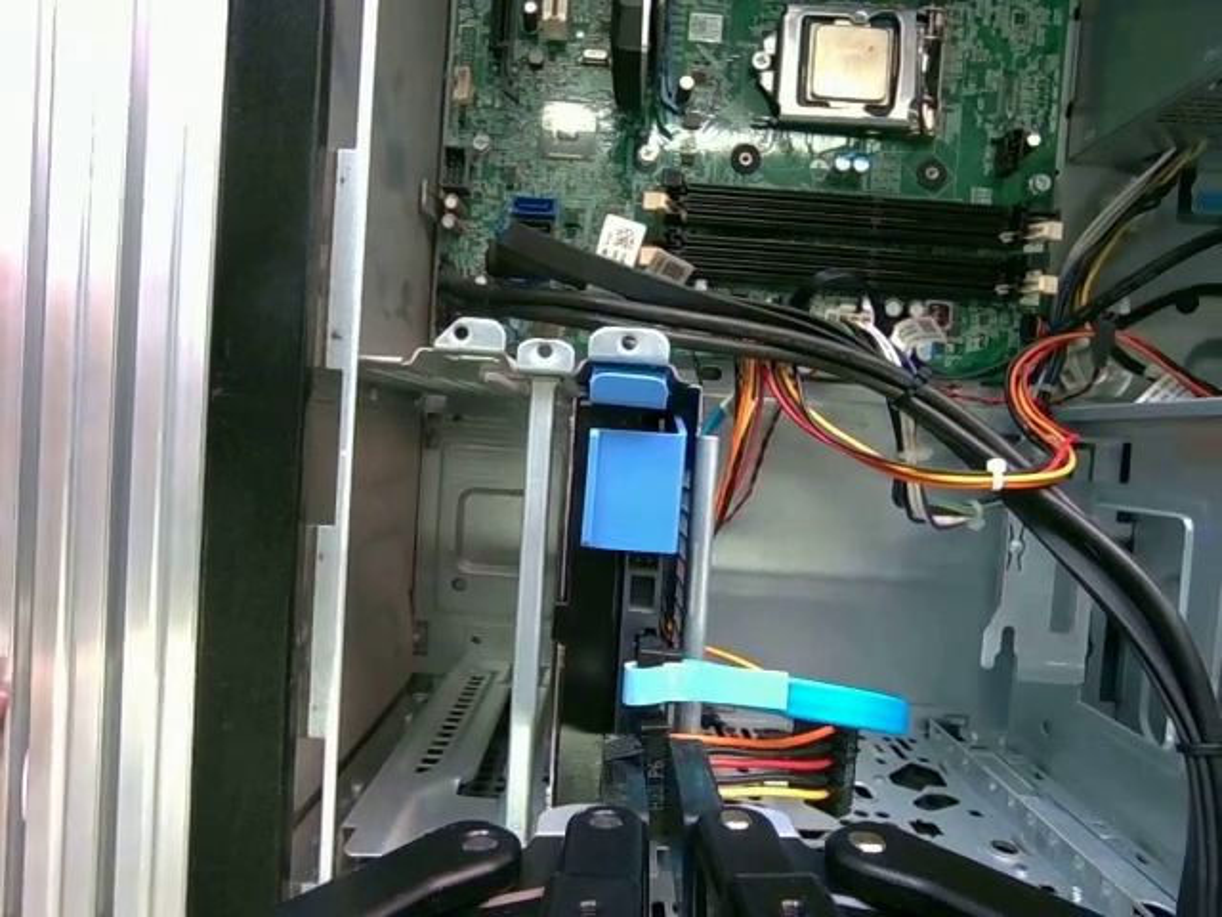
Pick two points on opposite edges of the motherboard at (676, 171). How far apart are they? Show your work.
Real span ≈ 24.3 cm
Endpoints: (444, 160), (1054, 189)
Span in the image = √((1054 − 444)² + (189 − 160)²) = 611 px
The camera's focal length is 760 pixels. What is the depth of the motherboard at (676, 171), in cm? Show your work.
Distance = focal length × real span / span in the image = 760 × 24.3 / 611 = 30.2 cm
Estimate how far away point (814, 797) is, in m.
0.170
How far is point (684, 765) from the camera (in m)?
0.139
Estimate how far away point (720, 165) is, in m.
0.299
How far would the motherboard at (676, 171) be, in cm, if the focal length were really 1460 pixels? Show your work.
Distance = focal length × real span / span in the image = 1460 × 24.3 / 611 = 58.1 cm
